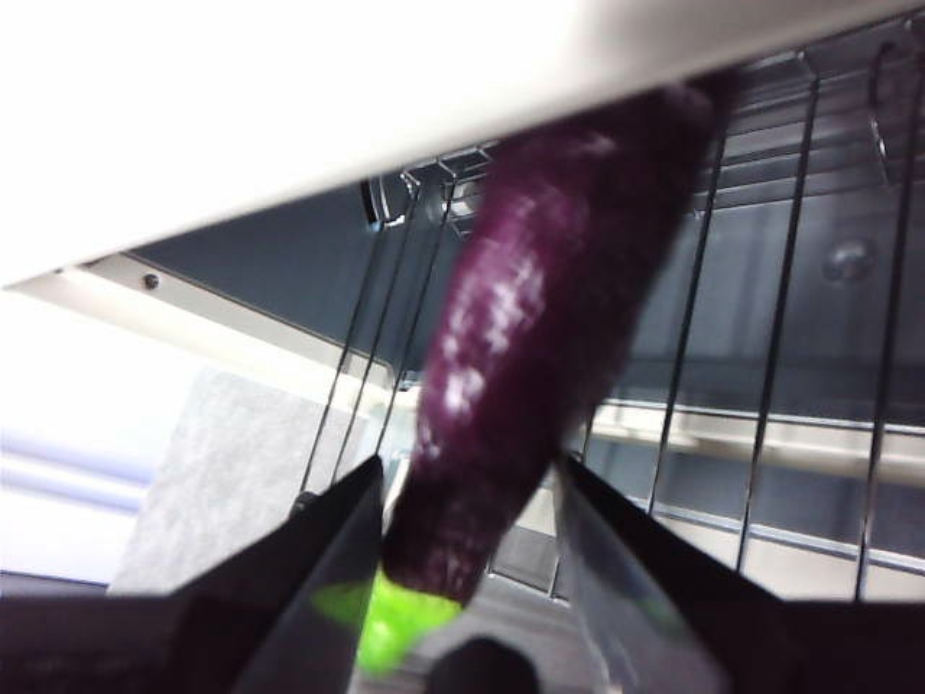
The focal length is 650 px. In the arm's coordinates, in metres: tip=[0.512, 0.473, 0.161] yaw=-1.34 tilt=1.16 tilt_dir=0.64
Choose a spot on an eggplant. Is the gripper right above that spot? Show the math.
Eggplant: pixel (586, 194)
Spot straight below the gripper: (729, 600)
Error right in the image ≈ 0.054 m (measured in the arm's xy plane; from this camera angle, the point appears left of the landing spot)
Error up in the image ≈ 0.010 m
Image right, in the arm's axes = (cos(yaw), sin(yaw)) = (cos(-1.34), sin(-1.34)) = (0.229, -0.973)
Image up, in the arm's axes = (-sin(yaw), cos(yaw)) = (0.973, 0.229)
Move = error right * image right + error up * image up = 0.054 * (0.229, -0.973) + 0.010 * (0.973, 0.229) = (0.022, -0.050) m
Target = tip + move = (0.512, 0.473) + (0.022, -0.050) = (0.534, 0.423) m
Length of the move = sqrt(0.022^2 + (-0.050)^2) = 0.055 m
Lined up (within 0.02 m)? 0.055 >= 0.02, so no
